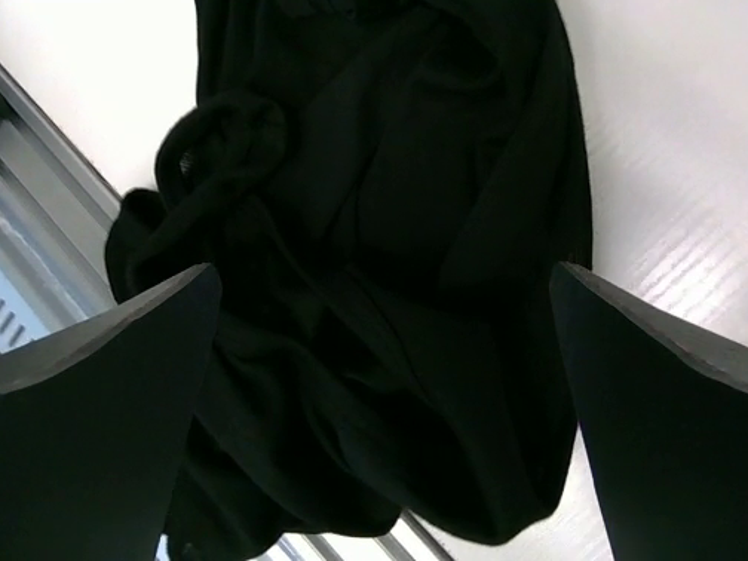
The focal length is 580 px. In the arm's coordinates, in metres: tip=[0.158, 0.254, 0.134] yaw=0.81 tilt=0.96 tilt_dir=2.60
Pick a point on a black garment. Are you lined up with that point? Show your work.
Black garment: pixel (374, 168)
Spot straight below the gripper: (455, 263)
Offset right in the image ≈ -0.039 m
Offset up in the image ≈ 0.043 m
Image right, in the arm's axes = (cos(yaw), sin(yaw)) = (cos(0.81), sin(0.81)) = (0.689, 0.724)
Image up, in the arm's axes = (-sin(yaw), cos(yaw)) = (-0.724, 0.689)
Move = offset right × image right + offset up × image up = -0.039 × (0.689, 0.724) + 0.043 × (-0.724, 0.689) = (-0.058, 0.001) m
New position = tip + move = (0.158, 0.254) + (-0.058, 0.001) = (0.100, 0.255) m
Length of the move = √((-0.058)² + 0.001²) = 0.058 m
Lined up (within 0.02 m)? 0.058 ≥ 0.02, so no
